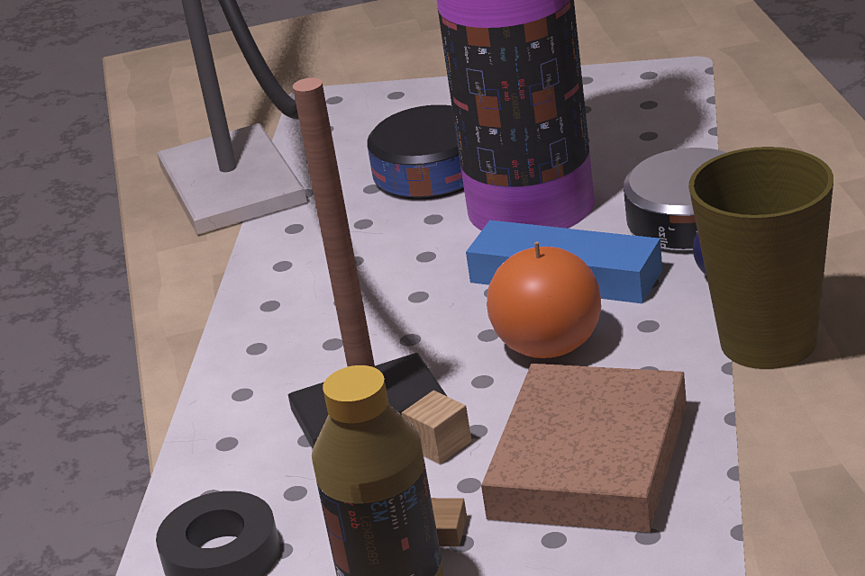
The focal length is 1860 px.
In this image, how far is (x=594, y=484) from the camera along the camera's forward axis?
3.197 feet

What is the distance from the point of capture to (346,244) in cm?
103.1

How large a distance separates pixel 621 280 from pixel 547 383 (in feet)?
0.41

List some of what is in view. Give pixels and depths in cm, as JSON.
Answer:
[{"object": "block", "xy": [602, 252], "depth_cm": 117.1}, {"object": "cube", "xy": [440, 425], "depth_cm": 103.7}]

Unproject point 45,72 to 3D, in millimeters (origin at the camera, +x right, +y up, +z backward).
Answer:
(-645, 360, -3098)

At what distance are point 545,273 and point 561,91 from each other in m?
0.16

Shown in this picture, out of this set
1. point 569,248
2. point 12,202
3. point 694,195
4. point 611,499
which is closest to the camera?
point 611,499

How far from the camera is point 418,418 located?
1043mm

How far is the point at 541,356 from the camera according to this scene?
3.634 ft

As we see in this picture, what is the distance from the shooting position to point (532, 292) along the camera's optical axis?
1085 millimetres

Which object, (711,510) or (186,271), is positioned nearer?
(711,510)

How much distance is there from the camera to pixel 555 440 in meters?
1.01

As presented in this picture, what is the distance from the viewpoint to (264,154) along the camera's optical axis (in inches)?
53.86

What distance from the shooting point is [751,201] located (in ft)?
3.59

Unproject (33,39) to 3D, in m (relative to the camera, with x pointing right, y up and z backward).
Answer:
(-0.692, 0.432, -3.226)

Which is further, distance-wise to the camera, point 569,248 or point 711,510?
point 569,248

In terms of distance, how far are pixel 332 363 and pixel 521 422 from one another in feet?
0.54

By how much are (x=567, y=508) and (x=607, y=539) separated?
27mm
